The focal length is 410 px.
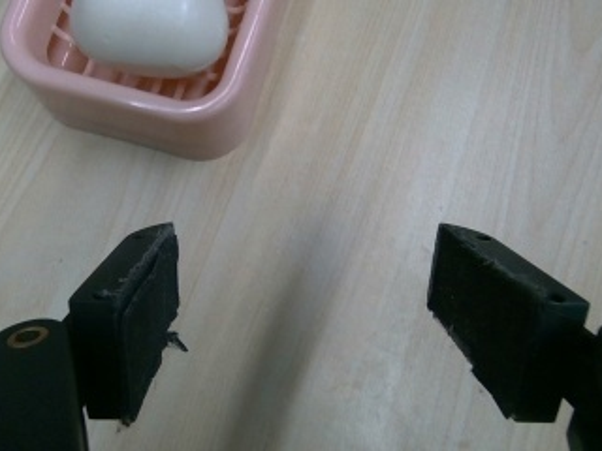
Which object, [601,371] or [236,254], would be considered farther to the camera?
[236,254]

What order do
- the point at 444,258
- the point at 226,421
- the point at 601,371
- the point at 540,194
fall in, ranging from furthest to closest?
the point at 540,194 → the point at 226,421 → the point at 444,258 → the point at 601,371

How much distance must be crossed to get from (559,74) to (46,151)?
21.8 cm

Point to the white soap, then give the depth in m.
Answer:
(147, 32), 0.121 m

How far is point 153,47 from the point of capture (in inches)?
4.85

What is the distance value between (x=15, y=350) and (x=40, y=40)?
124mm

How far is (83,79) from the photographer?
128 mm

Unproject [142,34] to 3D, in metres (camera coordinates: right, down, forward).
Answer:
(-0.049, -0.058, 0.121)

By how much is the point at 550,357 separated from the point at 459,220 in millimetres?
101

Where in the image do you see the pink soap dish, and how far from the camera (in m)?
[153, 104], 0.128 m

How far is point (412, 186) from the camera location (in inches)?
6.62

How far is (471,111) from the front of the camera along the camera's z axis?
6.97 inches

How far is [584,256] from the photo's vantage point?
17.1cm

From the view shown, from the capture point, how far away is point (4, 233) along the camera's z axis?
0.146m

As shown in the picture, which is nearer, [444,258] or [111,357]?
[111,357]

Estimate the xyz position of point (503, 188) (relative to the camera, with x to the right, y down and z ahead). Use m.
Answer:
(0.082, -0.015, 0.173)

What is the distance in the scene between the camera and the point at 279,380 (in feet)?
0.490

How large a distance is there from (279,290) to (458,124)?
101 millimetres

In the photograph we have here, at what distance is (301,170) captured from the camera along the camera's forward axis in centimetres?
16.4
